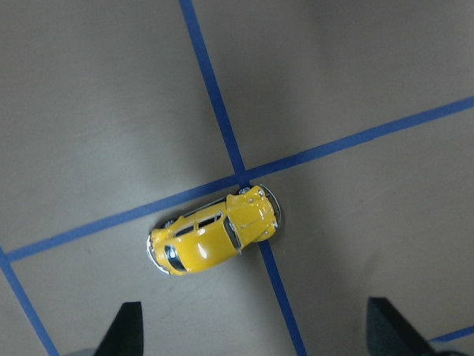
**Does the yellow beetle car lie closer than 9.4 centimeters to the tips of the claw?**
No

